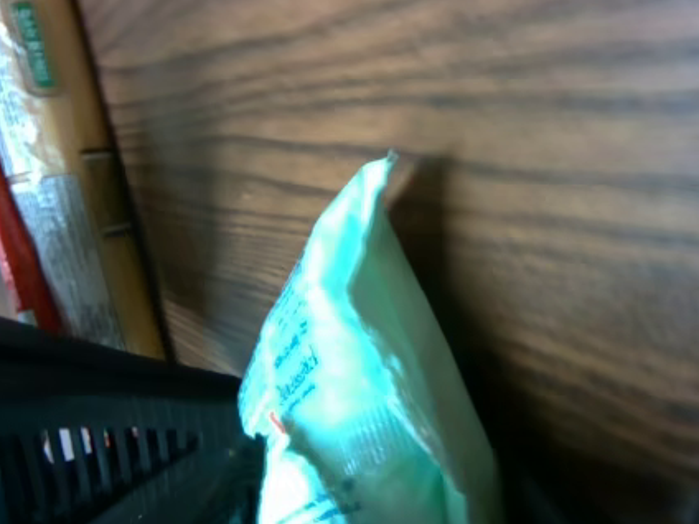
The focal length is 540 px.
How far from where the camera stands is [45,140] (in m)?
0.192

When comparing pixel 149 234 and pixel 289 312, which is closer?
pixel 289 312

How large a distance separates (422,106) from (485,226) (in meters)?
0.023

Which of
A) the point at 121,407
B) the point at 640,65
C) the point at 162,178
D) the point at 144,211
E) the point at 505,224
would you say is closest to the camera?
the point at 640,65

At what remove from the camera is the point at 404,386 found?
79 millimetres

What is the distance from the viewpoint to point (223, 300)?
170 mm

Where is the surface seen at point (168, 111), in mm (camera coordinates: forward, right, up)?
(164, -54, 45)

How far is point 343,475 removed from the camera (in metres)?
0.080

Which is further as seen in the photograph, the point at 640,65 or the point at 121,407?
the point at 121,407

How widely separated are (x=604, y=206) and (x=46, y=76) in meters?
0.191

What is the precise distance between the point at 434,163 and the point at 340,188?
0.087 feet

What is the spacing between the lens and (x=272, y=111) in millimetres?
122

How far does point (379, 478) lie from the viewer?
0.256ft

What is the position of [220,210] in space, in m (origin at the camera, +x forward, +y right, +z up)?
(0.155, -0.037, 0.015)

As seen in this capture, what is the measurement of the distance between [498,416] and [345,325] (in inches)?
1.35

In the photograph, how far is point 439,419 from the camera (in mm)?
80

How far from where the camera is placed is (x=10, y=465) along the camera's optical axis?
0.433ft

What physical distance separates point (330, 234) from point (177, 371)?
8.7 centimetres

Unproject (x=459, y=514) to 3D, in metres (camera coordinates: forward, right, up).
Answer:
(0.076, 0.016, -0.037)

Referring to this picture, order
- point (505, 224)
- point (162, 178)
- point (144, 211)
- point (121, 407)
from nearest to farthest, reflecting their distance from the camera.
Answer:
point (505, 224), point (121, 407), point (162, 178), point (144, 211)

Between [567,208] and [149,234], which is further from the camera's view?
[149,234]

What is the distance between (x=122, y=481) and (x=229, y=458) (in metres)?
0.081

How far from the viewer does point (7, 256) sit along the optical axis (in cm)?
20.6
